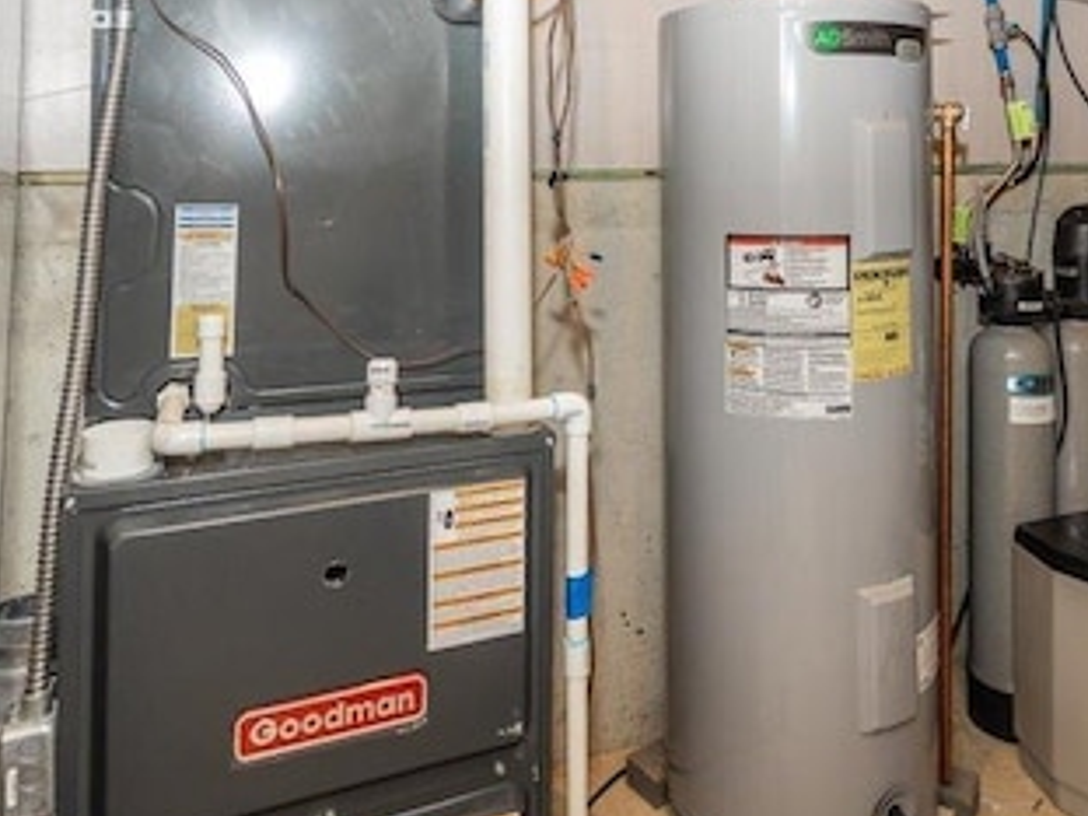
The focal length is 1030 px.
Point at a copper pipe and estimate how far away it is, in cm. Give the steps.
Position in the image: (942, 432)
Opposite edges: (942, 103), (942, 782)
Size in the image = 782 − 103 = 679 px
Real size ≈ 120.3 cm
Distance from the camera = focal length × real size / size in the image = 1030 × 120.3 / 679 = 182.5 cm
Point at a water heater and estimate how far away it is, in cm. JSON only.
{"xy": [795, 429], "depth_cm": 150.8}
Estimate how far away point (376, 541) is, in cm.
114.9
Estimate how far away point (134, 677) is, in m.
1.065
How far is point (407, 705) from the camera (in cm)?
116.6
